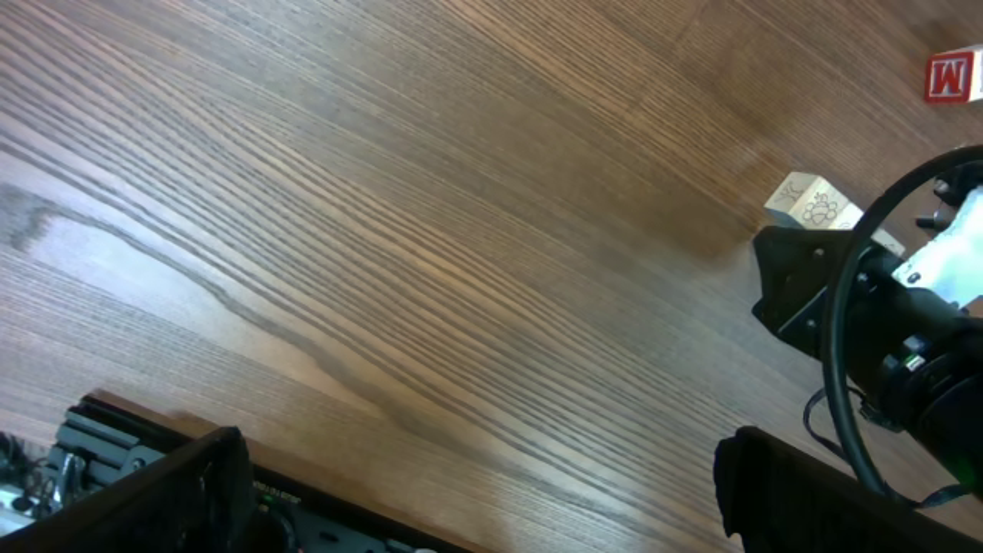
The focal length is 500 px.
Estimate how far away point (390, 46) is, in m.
0.30
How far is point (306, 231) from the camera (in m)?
0.33
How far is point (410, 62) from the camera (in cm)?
30.4
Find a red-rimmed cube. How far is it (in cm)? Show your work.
Pixel: (954, 86)
Edges: (953, 51), (953, 102)
Size in pixels = 102 − 51 = 51 px
Physical size ≈ 3.1 cm
Depth = focal length × physical size / size in pixels = 500 × 3.1 / 51 = 30.4 cm
